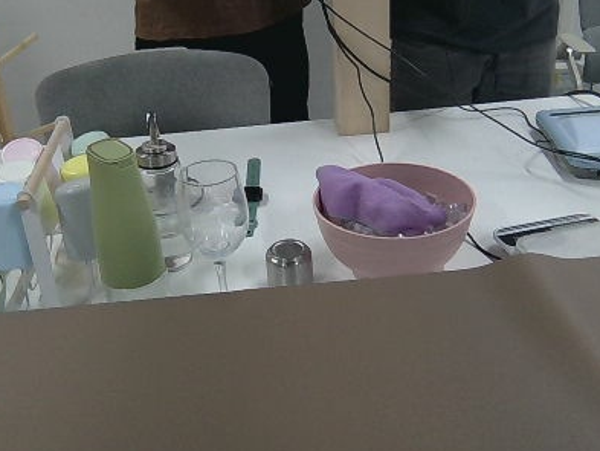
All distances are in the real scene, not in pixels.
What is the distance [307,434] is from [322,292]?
0.181 meters

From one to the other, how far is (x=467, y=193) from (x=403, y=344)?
31.7cm

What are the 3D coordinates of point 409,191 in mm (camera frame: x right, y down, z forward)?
(138, -42, 895)

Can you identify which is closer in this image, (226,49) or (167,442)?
(167,442)

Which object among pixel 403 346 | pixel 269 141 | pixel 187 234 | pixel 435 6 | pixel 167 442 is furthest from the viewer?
pixel 435 6

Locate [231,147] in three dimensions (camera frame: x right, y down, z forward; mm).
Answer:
(-124, -141, 1278)

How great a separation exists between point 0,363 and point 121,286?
0.506ft

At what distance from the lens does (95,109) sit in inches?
53.13

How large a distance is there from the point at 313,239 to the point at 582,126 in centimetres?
52.8

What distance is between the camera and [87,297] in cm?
86.3

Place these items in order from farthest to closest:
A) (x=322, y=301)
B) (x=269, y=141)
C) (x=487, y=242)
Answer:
(x=269, y=141), (x=487, y=242), (x=322, y=301)

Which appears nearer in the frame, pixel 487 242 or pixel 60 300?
pixel 60 300

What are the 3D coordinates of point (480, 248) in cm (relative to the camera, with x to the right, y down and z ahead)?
(23.5, 3.0, 93.9)

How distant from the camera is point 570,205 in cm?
102.8

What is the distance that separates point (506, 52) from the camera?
1598 millimetres

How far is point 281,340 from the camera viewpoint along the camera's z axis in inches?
25.13

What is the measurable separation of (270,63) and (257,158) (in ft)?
1.456

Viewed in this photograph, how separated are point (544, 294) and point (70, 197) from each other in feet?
1.661

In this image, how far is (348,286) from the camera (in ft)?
2.302

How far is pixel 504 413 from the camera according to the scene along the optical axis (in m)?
0.551

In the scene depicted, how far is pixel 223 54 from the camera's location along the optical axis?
52.85 inches

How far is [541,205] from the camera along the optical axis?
1033 millimetres

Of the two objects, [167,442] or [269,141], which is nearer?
[167,442]
